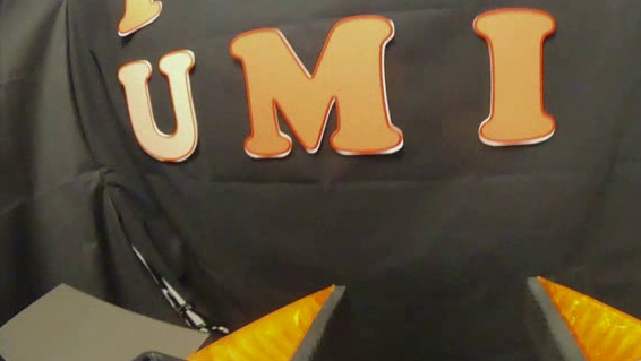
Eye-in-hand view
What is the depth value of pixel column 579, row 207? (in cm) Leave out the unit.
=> 65.7
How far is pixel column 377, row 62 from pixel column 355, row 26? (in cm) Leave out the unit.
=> 10.1
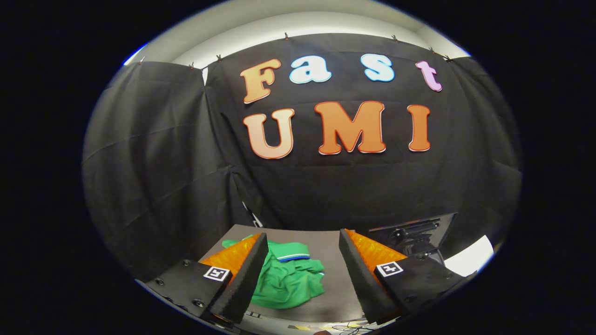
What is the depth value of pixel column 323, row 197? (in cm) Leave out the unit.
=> 96.2
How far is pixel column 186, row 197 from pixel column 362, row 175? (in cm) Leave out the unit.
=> 104.9
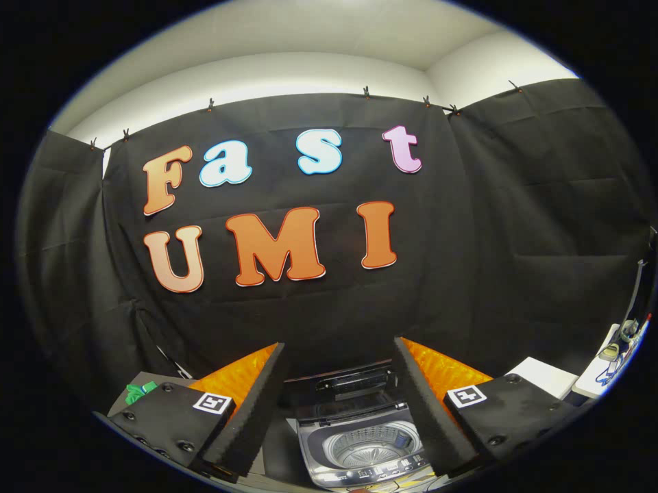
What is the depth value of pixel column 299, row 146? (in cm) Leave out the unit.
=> 87.5
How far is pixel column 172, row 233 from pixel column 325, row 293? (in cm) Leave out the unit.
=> 75.1
